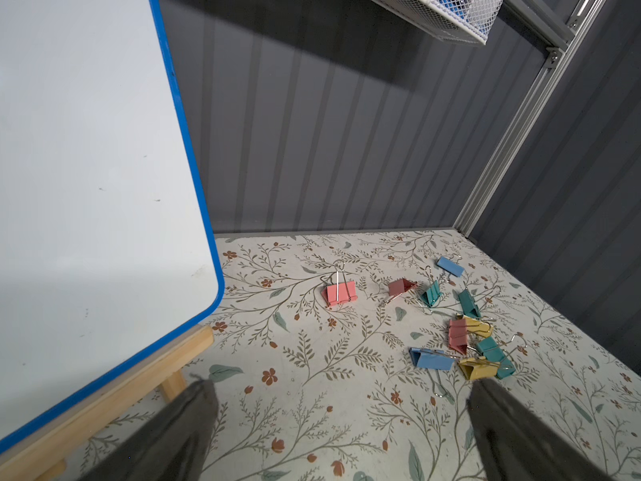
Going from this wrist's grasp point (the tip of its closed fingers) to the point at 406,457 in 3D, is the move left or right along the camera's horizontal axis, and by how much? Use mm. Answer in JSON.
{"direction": "right", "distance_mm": 76}

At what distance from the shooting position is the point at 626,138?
0.487 meters

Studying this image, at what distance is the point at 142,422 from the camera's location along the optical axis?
233 mm

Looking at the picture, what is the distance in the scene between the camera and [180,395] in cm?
8.7

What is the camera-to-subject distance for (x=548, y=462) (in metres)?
0.058

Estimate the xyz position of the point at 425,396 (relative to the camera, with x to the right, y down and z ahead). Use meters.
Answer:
(0.124, 0.171, 0.309)

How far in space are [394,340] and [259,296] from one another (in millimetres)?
192

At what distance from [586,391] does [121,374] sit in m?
0.569

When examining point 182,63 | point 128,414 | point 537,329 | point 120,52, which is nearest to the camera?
point 120,52

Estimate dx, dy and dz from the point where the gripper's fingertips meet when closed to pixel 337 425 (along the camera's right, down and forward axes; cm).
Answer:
(1.1, 11.9, 16.8)

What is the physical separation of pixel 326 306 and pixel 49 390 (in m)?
0.276

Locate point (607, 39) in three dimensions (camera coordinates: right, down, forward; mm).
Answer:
(584, -383, 506)

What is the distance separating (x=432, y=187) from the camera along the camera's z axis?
659 millimetres

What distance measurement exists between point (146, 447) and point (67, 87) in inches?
6.55

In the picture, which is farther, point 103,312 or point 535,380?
point 535,380

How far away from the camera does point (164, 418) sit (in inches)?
3.03

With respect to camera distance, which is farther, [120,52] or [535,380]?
[535,380]

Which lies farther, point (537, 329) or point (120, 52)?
point (537, 329)

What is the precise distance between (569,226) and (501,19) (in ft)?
1.415

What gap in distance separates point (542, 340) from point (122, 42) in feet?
2.070

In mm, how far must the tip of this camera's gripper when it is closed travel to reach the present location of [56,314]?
157

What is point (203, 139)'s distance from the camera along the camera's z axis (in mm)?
397

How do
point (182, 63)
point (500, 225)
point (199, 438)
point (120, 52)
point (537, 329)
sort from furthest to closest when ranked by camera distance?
1. point (500, 225)
2. point (537, 329)
3. point (182, 63)
4. point (120, 52)
5. point (199, 438)

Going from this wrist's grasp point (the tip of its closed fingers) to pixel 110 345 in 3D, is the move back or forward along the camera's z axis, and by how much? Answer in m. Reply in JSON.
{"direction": "forward", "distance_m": 0.079}

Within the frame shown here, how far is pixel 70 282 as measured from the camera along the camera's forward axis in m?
0.155

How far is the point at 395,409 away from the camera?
0.946 ft

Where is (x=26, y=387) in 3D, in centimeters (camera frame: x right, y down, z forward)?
(-14.7, 6.9, 14.7)
